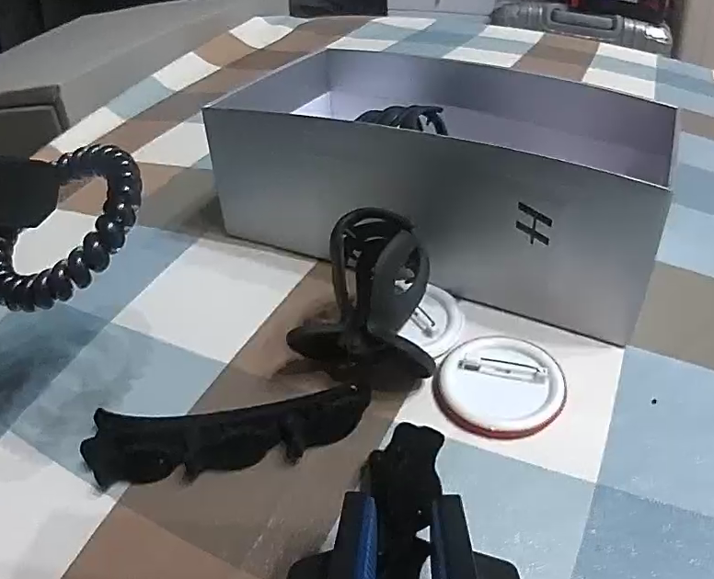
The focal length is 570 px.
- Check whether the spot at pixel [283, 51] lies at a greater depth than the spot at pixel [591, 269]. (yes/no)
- yes
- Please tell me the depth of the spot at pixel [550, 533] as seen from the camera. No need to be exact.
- 14 cm
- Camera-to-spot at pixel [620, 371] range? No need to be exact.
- 18 cm
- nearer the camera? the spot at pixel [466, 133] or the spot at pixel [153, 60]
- the spot at pixel [466, 133]
